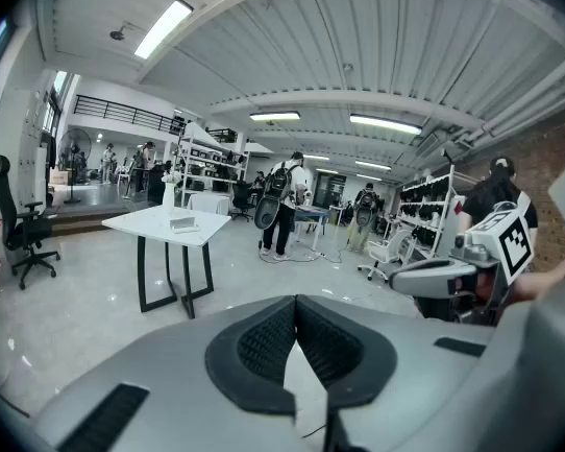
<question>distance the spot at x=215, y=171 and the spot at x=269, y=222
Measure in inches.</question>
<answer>Around 111 in.</answer>
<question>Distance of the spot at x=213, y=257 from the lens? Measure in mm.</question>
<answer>Around 2132 mm.</answer>
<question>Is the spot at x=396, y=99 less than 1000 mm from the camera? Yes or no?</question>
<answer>No.</answer>
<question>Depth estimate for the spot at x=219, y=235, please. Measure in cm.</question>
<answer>Around 296 cm.</answer>
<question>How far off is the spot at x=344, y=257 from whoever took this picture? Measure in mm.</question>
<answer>Around 3005 mm.</answer>
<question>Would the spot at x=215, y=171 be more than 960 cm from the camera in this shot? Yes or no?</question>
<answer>No.</answer>
